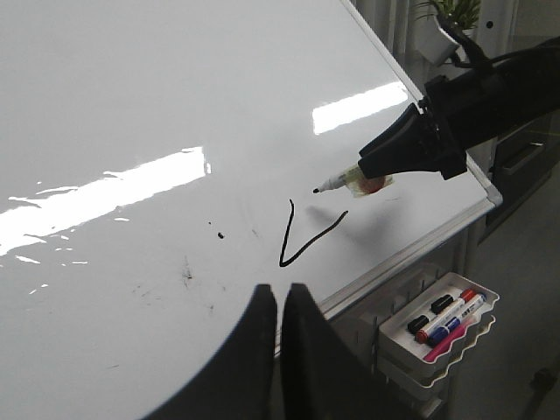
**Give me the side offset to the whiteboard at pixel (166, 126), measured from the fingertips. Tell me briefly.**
Roughly 4.5 inches to the left for the whiteboard.

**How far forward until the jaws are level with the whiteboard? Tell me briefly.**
Around 13.8 inches forward.

